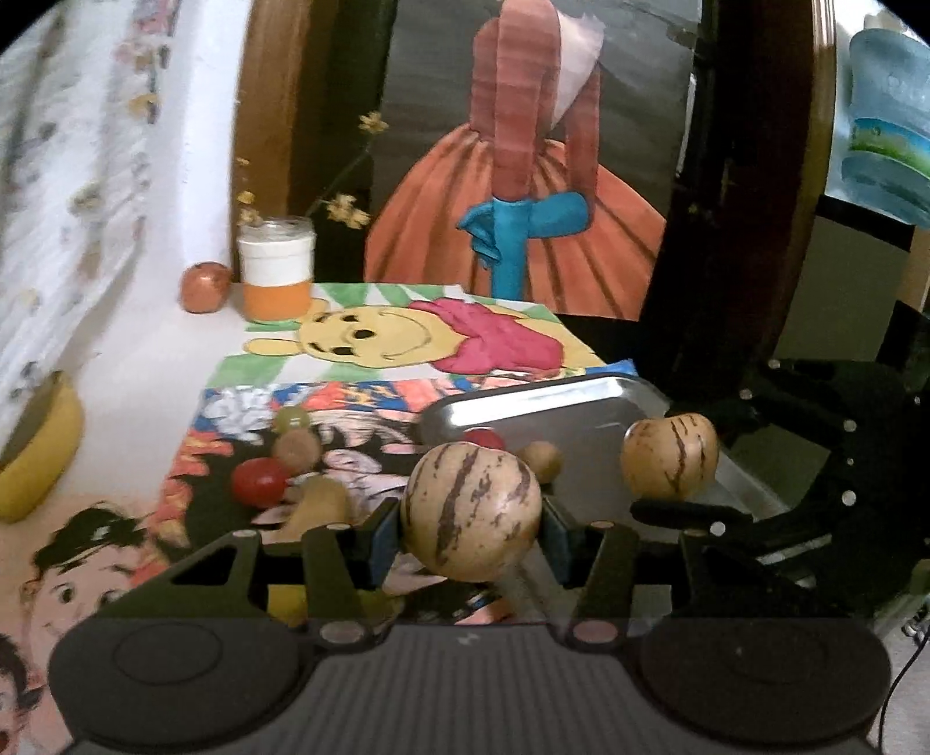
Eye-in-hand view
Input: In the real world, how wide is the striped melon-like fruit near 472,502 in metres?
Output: 0.045
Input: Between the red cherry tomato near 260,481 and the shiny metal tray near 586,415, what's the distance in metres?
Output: 0.239
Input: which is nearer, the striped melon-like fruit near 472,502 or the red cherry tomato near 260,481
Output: striped melon-like fruit
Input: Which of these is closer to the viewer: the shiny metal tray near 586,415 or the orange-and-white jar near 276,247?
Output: shiny metal tray
